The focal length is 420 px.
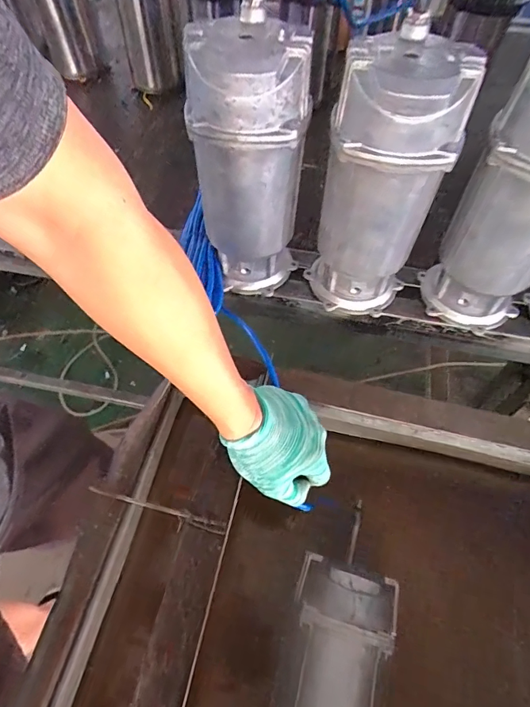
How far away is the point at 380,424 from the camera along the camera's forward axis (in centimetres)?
52.4

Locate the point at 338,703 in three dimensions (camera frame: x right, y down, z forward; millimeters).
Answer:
(77, 365, 432)

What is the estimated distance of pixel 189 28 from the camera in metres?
0.396

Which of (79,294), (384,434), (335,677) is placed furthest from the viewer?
(384,434)

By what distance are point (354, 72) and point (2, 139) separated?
1.047 feet

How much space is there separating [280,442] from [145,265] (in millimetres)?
221

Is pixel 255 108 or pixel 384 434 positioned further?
pixel 384 434

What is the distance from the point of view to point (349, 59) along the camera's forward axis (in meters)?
0.379

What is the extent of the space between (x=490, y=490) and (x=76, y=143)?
614mm

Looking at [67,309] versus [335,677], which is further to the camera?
[67,309]

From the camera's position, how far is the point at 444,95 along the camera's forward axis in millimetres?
362

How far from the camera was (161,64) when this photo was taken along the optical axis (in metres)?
0.885

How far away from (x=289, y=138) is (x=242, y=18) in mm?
127

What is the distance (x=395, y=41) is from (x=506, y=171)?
0.166 metres

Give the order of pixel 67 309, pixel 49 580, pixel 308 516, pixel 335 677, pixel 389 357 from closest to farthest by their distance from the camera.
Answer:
pixel 335 677 < pixel 308 516 < pixel 389 357 < pixel 49 580 < pixel 67 309

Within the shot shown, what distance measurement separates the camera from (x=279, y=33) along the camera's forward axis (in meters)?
0.394

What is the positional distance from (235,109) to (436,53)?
0.188 meters

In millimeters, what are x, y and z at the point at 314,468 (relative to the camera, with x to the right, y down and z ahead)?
(51, 117, 423)

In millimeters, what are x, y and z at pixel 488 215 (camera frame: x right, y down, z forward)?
(247, -152, 464)

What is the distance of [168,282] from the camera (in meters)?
0.287

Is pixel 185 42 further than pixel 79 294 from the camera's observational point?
Yes

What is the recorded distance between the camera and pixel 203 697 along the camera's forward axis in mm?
519

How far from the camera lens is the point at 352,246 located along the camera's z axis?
0.508 m
